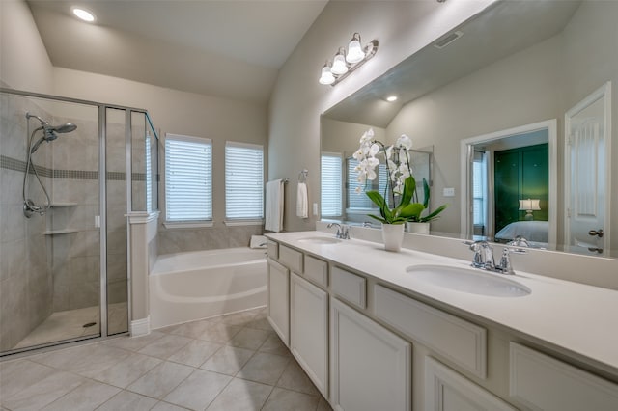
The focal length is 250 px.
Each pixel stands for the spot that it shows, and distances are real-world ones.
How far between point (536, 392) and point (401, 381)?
418 millimetres

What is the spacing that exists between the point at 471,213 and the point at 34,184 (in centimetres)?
334

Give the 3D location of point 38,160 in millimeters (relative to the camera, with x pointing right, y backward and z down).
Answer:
(-2415, -2195, -400)

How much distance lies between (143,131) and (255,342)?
7.31ft

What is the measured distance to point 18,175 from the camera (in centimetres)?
200

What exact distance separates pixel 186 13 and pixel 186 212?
2.21 metres

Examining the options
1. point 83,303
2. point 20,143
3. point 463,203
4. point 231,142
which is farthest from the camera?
point 231,142

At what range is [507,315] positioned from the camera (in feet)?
1.90

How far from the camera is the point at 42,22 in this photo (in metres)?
2.34

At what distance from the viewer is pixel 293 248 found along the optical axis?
5.32 feet

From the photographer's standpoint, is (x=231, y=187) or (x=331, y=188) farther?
(x=231, y=187)

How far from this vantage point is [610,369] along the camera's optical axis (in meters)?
0.40

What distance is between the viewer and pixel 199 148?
336 cm

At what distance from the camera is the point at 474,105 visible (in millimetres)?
1162

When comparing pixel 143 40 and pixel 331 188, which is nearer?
pixel 331 188

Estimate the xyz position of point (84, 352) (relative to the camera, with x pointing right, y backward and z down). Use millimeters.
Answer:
(-1717, -1884, 1126)

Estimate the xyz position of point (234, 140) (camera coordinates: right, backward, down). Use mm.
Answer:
(-1078, -3547, -939)

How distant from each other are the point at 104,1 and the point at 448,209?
3.37 metres

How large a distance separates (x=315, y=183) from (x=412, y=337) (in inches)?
71.9

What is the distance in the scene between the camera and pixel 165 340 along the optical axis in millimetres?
2070

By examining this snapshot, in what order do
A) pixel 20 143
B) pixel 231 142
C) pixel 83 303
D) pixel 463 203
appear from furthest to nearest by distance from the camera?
pixel 231 142 > pixel 83 303 > pixel 20 143 > pixel 463 203

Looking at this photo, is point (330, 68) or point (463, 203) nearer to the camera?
point (463, 203)

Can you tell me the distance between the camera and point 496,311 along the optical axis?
0.60 meters
